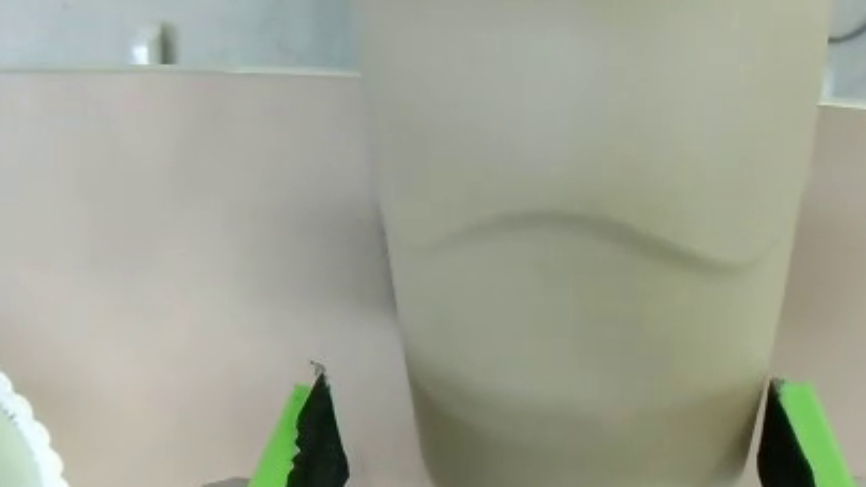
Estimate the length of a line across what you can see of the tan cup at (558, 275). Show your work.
True span ≈ 6.7 cm
Endpoints: (391, 273), (786, 279)
Span in pixels = √((786 - 391)² + (279 - 273)²) = 395 px
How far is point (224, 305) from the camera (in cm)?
21.0
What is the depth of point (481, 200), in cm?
11.1
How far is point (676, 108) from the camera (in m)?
0.10
